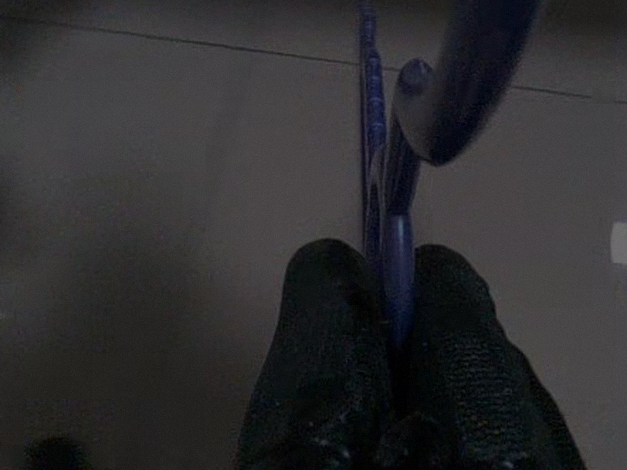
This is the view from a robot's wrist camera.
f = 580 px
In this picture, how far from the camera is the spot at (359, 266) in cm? Around 8.1 centimetres.
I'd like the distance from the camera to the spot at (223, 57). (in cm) Around 81.1 centimetres.
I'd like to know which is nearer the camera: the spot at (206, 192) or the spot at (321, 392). The spot at (321, 392).
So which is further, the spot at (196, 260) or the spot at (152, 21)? The spot at (152, 21).
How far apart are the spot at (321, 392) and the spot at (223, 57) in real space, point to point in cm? Around 80.8 centimetres.
